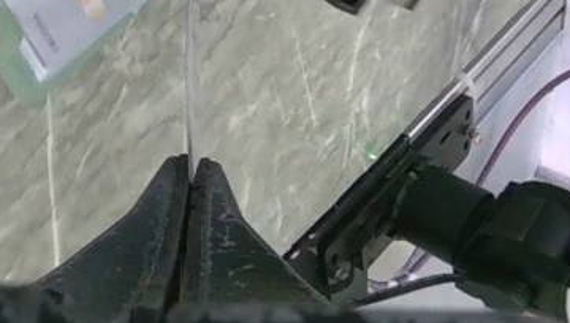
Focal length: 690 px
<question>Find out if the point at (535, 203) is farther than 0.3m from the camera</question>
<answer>Yes.</answer>
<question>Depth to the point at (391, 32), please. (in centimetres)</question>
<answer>Roughly 45.5cm.</answer>
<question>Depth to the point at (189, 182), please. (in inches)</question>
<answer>Roughly 4.9in.</answer>
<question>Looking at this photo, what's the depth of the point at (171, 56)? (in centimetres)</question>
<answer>Roughly 30.9cm.</answer>
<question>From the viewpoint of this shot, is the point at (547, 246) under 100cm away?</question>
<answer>Yes.</answer>
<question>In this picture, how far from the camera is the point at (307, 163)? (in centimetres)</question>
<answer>Roughly 44.2cm.</answer>
